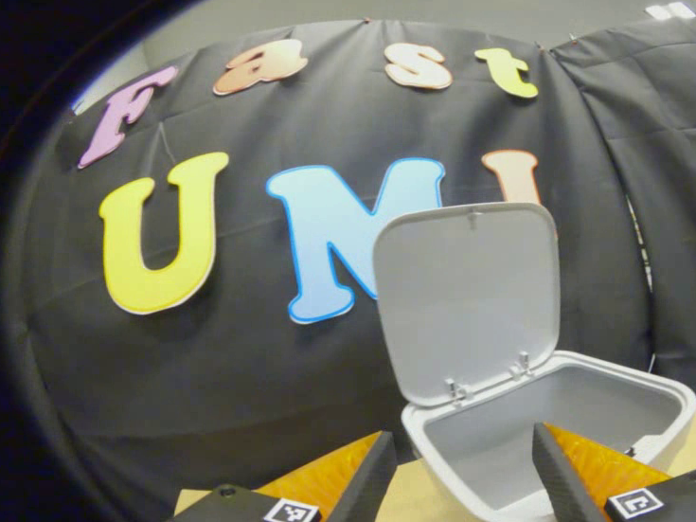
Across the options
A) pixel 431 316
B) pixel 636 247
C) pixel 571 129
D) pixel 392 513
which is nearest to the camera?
pixel 431 316

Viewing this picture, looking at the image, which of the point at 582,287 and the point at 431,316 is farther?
the point at 582,287

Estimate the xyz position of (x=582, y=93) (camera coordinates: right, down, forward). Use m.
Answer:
(0.717, -0.721, 0.670)

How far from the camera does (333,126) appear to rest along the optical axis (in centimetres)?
76.2

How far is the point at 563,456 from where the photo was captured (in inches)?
2.91

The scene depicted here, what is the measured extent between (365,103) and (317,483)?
0.92 metres

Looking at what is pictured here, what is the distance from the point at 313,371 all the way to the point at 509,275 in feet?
1.80

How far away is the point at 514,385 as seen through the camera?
27.5 cm

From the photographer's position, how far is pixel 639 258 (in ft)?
1.75

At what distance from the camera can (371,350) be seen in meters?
0.70

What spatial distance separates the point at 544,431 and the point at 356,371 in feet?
2.06

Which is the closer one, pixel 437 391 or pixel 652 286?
pixel 437 391

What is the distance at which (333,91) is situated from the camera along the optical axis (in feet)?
2.54

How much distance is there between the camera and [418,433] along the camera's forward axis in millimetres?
246

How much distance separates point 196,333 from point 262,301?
0.665ft

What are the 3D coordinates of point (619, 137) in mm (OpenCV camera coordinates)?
(739, -469, 562)

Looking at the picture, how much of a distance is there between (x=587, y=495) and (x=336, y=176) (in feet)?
2.54

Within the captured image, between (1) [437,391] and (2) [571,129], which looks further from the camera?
(2) [571,129]

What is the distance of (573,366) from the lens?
25.5 centimetres

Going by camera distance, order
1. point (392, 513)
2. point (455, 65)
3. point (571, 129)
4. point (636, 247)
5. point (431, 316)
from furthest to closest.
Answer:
point (455, 65)
point (571, 129)
point (636, 247)
point (392, 513)
point (431, 316)

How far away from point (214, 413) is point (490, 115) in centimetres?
125.7

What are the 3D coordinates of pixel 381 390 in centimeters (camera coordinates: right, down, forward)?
(6.6, 36.2, 68.9)

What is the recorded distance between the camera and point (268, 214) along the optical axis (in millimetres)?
720
